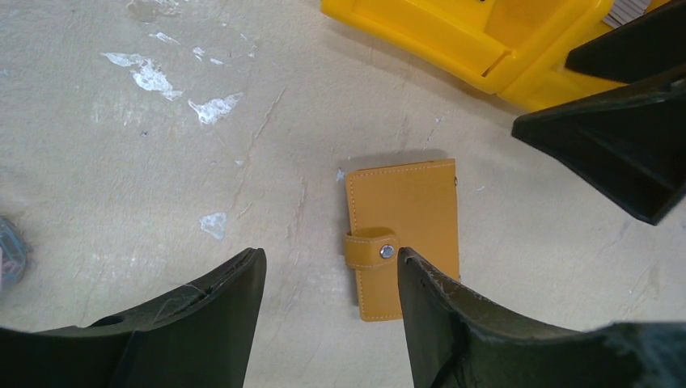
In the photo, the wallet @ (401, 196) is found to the right of the gripper.
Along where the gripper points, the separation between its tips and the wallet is 71 millimeters.
